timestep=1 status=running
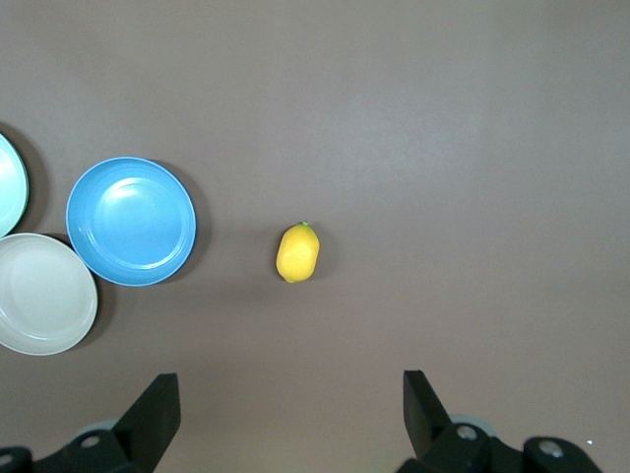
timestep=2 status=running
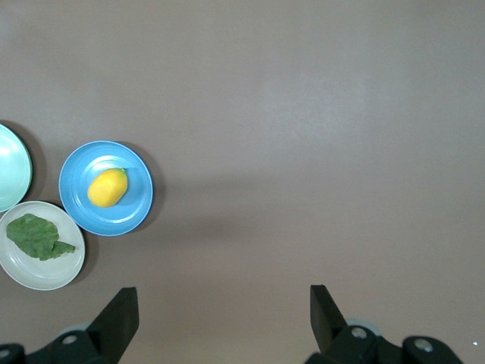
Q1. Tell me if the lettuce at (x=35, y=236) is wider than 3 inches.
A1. Yes.

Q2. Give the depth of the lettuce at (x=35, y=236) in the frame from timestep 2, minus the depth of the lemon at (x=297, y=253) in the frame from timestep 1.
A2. 3.3 inches.

